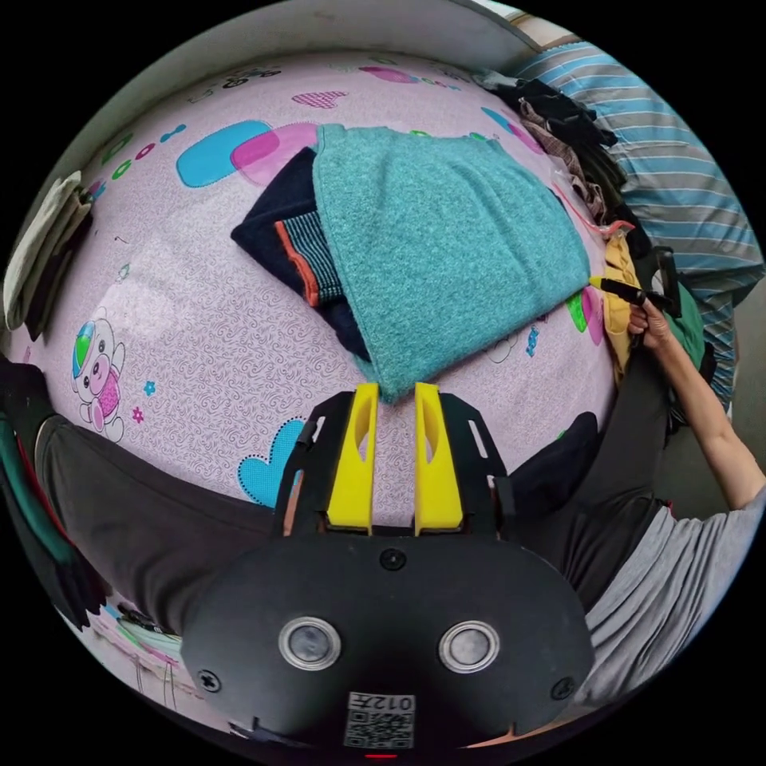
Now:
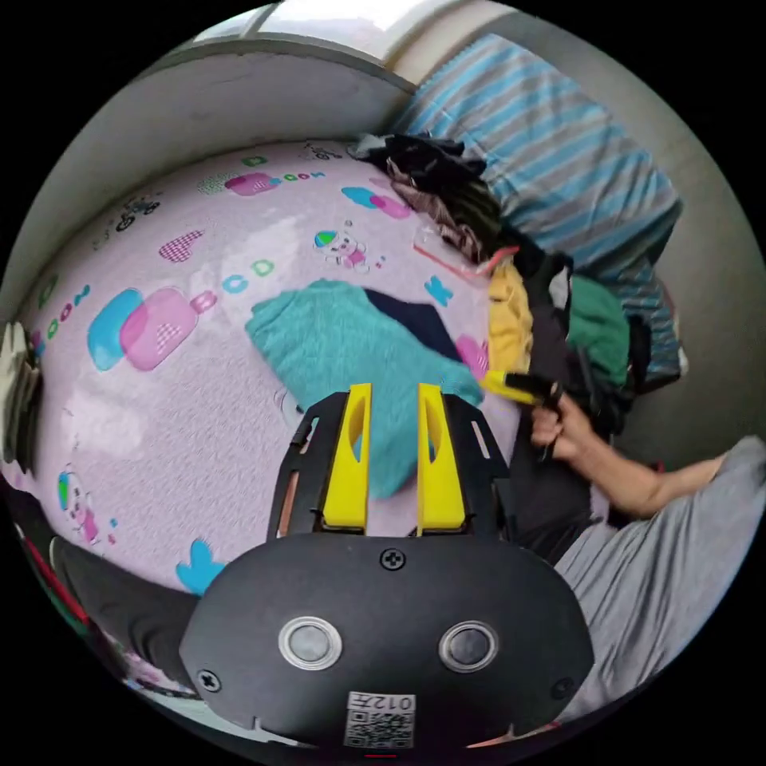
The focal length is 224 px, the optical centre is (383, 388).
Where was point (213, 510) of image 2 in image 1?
[332, 375]
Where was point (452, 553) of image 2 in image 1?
on the gripper
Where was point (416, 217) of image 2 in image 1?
[548, 158]
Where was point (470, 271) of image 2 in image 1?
[594, 227]
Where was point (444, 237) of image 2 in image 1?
[575, 186]
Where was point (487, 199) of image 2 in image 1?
[616, 169]
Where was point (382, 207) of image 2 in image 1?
[519, 136]
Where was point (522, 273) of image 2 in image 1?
[631, 251]
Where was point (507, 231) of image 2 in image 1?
[622, 207]
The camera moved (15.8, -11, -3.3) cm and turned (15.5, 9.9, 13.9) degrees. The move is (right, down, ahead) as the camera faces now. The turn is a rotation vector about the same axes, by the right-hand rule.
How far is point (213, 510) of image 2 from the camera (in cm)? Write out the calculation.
In image 1: (332, 375)
Lens distortion: too large to triangulate
Depth by eye ≈ 23.1 cm
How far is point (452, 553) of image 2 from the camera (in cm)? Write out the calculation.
In image 1: it moves with the camera, so can't triangulate
Depth by eye ≈ 4.7 cm
